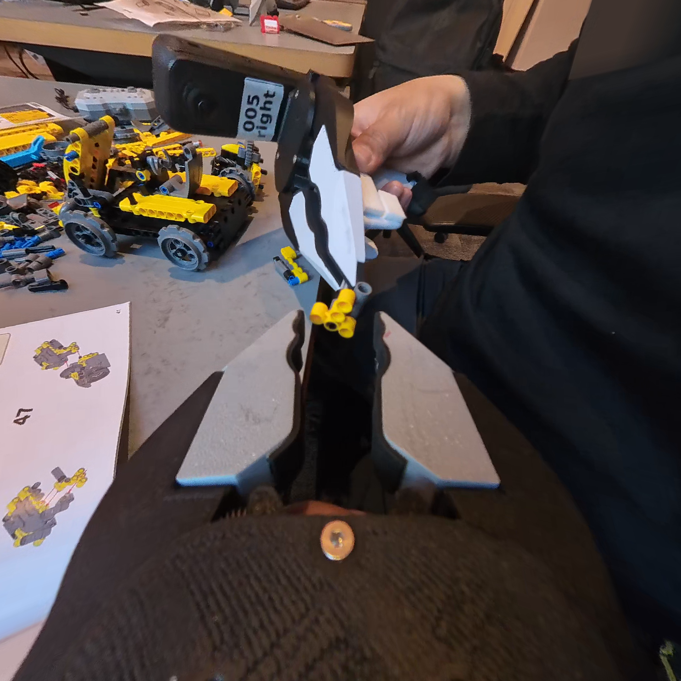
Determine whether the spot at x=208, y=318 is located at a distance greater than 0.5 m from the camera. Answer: No.
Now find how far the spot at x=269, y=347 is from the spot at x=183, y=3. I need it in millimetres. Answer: 858 mm.
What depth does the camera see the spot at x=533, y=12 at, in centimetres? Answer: 343.1 cm.
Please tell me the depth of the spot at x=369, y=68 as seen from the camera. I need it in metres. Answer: 0.850 m.
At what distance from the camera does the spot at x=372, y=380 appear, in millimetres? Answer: 319 mm.
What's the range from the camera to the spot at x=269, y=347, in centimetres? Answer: 10.5 cm.
